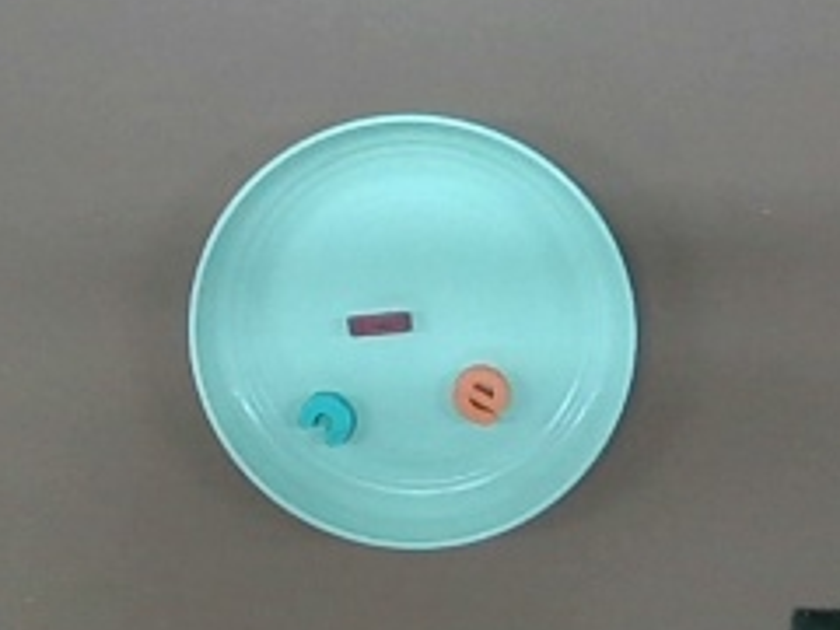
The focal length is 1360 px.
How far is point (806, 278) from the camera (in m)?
0.62
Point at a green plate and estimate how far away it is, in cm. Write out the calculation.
Position in the image: (435, 218)
Edges: (190, 332), (635, 332)
Size in the image = 635 - 190 = 445 px
Real size ≈ 19.7 cm
Depth = focal length × real size / size in the image = 1360 × 19.7 / 445 = 60.2 cm
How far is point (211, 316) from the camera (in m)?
0.61
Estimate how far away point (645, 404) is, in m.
0.63
